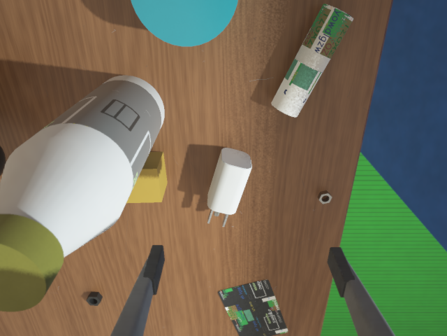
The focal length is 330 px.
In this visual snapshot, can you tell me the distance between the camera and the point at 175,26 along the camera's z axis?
17.9 cm

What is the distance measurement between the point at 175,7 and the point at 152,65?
62mm

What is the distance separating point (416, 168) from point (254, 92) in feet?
2.163

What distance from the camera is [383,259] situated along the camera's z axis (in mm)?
1517

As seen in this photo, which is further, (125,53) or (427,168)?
(427,168)

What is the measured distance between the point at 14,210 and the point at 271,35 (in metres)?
0.183

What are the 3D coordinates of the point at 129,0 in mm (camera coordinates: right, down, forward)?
(-61, -108, 211)

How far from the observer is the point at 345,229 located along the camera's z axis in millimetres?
1434

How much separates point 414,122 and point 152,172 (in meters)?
0.720

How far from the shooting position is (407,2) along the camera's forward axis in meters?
0.778

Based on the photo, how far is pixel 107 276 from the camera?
1.066 feet

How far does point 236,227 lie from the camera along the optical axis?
11.69 inches

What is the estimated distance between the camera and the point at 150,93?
22.5 centimetres

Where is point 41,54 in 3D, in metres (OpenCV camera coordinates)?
(-0.126, -0.078, 0.226)

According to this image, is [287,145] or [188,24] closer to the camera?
[188,24]

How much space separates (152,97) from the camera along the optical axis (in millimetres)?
223

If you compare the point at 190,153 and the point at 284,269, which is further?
the point at 284,269
